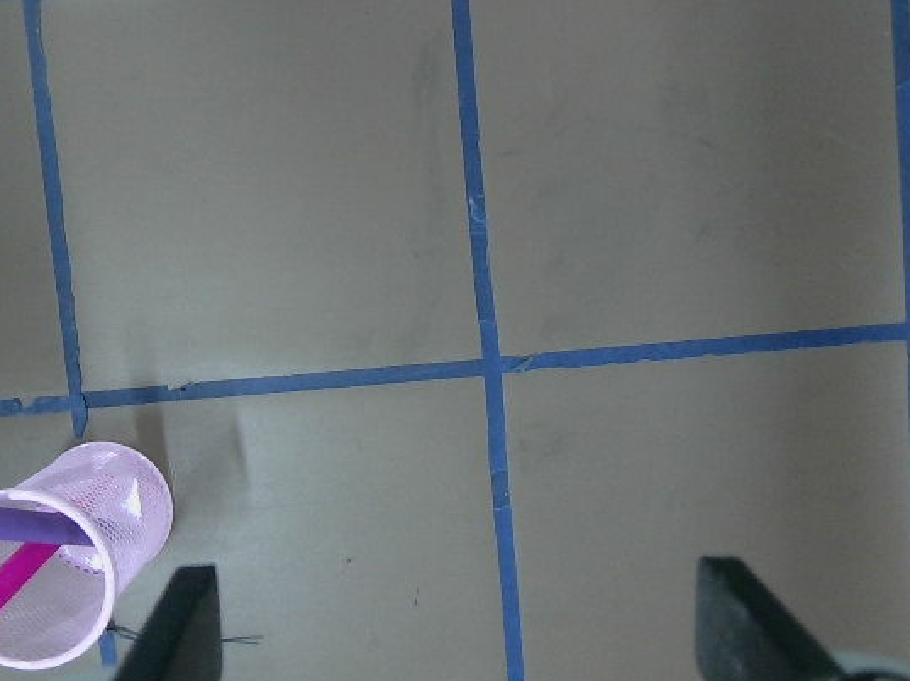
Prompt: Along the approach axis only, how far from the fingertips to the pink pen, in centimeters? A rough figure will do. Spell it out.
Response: Twenty-three centimetres

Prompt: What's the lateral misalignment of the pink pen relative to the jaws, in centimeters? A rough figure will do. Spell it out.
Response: Left: twenty centimetres

